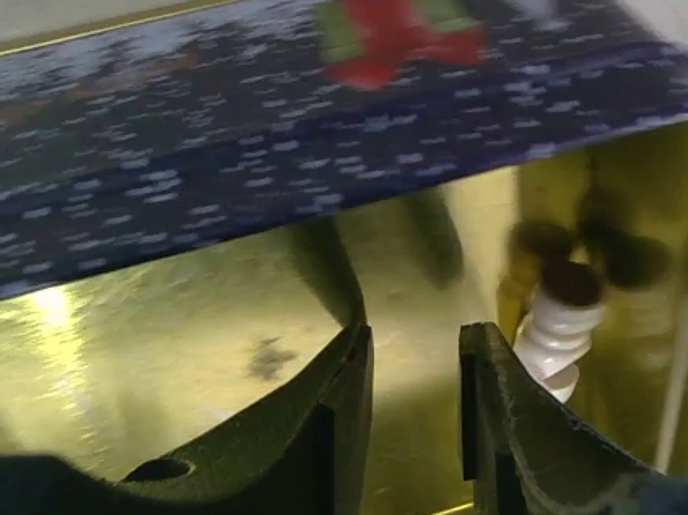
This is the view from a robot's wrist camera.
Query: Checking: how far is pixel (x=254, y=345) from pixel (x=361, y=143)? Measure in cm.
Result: 8.9
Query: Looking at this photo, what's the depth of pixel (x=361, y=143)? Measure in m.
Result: 0.073
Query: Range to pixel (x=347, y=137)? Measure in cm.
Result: 7.4
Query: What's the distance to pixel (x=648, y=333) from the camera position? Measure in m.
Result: 0.123
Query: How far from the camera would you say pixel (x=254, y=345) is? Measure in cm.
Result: 15.4
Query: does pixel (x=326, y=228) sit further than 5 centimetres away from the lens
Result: yes
